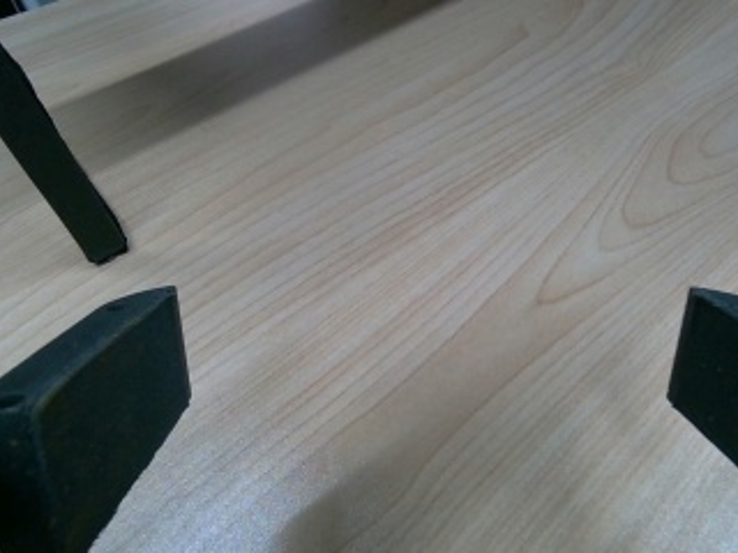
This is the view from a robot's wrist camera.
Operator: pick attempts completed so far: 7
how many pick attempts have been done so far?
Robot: 7 pick attempts have been completed so far.
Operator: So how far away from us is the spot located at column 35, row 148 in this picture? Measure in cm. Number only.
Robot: 22.4
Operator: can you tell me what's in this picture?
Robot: a pale surface with a wavy grain pattern, with dark gripper jaws at the lower left and right and a dark bar poking in at the upper left.
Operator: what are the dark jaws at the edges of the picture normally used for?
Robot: they're normally used for gripping and holding objects.
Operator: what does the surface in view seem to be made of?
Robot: it looks like light wood or a wood-grain laminate.
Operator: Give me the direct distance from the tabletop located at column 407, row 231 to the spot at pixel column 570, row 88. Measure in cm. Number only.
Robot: 17.0
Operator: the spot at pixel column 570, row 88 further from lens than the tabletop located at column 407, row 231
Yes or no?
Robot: Yes.
